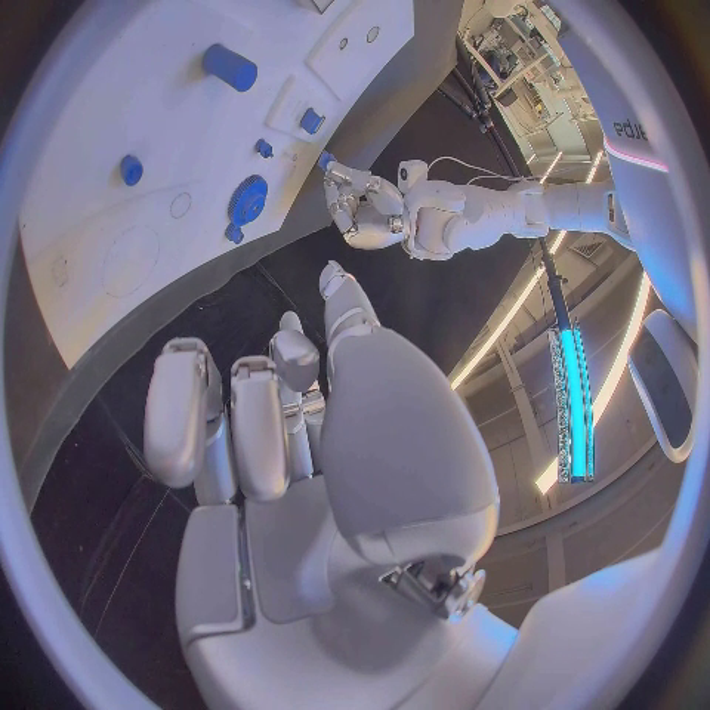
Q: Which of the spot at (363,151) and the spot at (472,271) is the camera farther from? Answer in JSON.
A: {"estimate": "spot at (472,271)"}
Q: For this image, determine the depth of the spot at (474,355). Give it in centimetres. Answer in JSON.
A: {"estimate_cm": 238.1}
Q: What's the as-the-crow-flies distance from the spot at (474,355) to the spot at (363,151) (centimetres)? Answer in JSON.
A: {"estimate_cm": 259.5}
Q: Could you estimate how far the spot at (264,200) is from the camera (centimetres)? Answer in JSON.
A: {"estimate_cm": 22.6}
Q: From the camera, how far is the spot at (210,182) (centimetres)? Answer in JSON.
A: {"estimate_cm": 14.5}
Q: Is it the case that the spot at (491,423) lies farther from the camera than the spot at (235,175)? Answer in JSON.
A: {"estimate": true}
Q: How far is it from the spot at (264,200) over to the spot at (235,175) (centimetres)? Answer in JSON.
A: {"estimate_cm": 5.8}
